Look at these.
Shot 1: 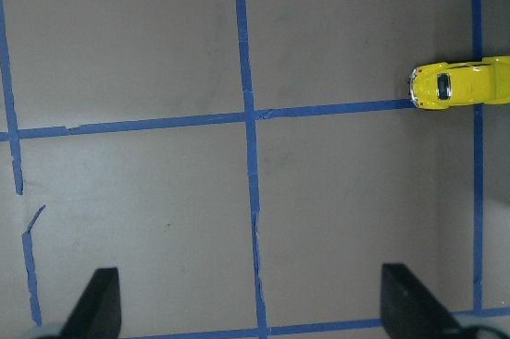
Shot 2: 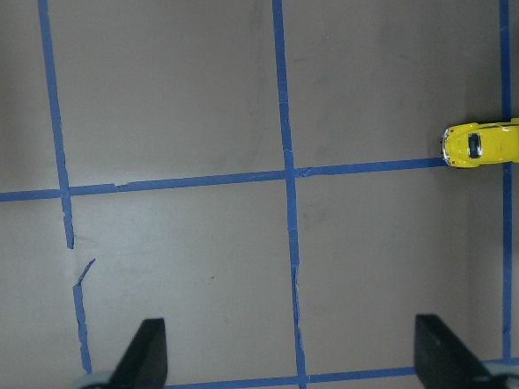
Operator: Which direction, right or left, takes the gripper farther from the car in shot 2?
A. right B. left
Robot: B. left
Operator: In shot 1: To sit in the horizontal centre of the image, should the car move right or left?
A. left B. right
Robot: A. left
